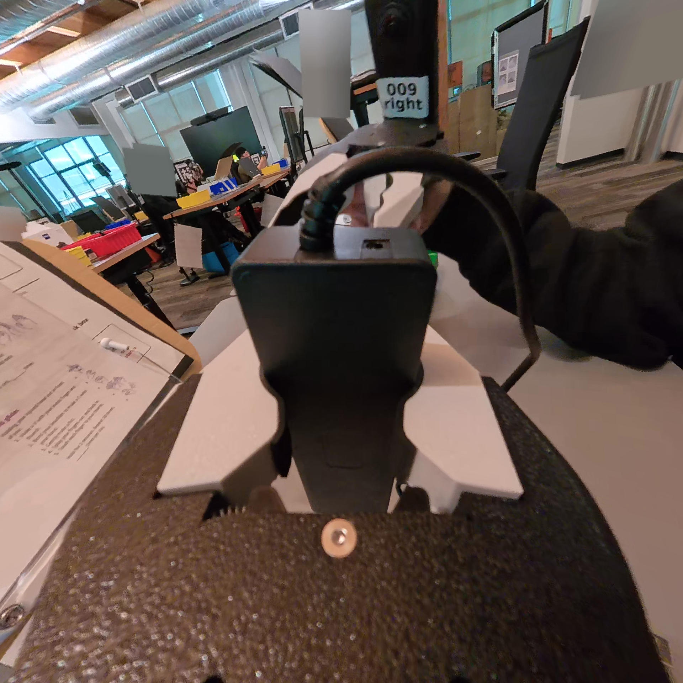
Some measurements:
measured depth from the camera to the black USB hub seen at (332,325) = 0.075 m
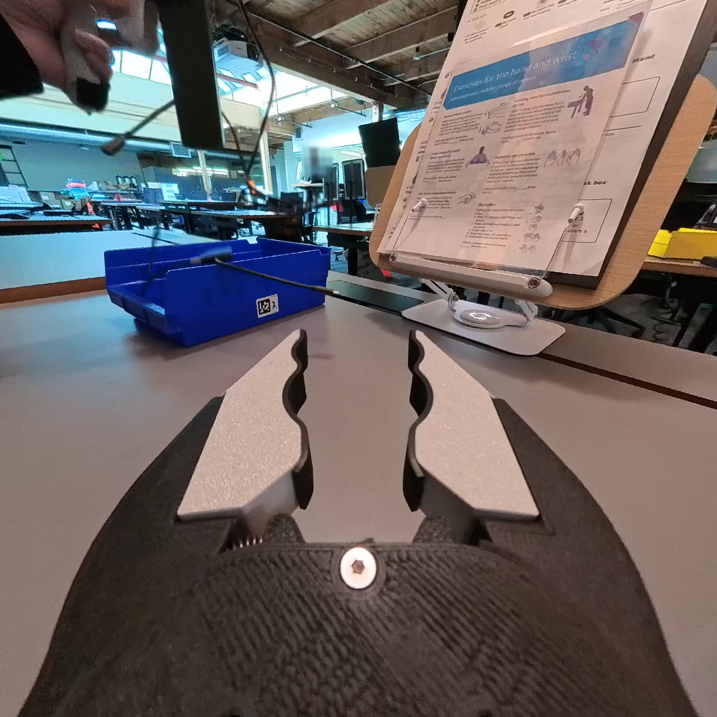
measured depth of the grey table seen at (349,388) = 0.322 m
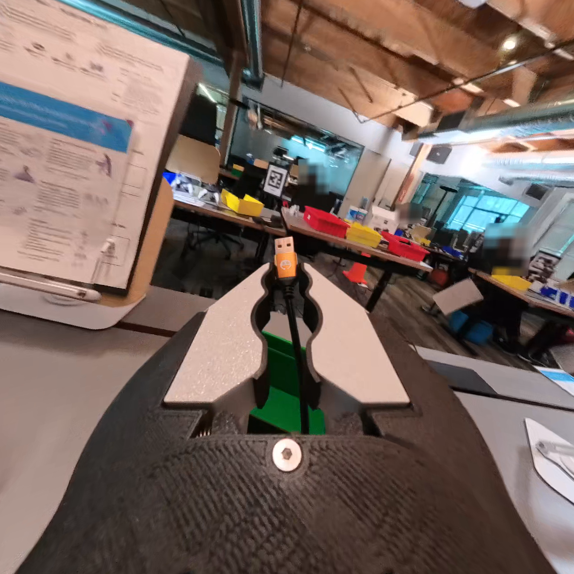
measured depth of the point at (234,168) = 3.600 m
